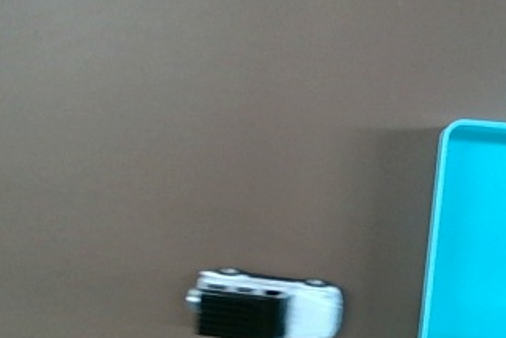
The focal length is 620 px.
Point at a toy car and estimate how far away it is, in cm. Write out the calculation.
Position in the image: (237, 303)
Opposite edges: (186, 298), (342, 315)
Apparent size = √((342 - 186)² + (315 - 298)²) = 157 px
Actual size ≈ 14.4 cm
Depth = focal length × actual size / apparent size = 620 × 14.4 / 157 = 56.9 cm
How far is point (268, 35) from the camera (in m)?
0.54
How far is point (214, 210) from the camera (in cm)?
56.3
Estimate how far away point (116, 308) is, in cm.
57.9
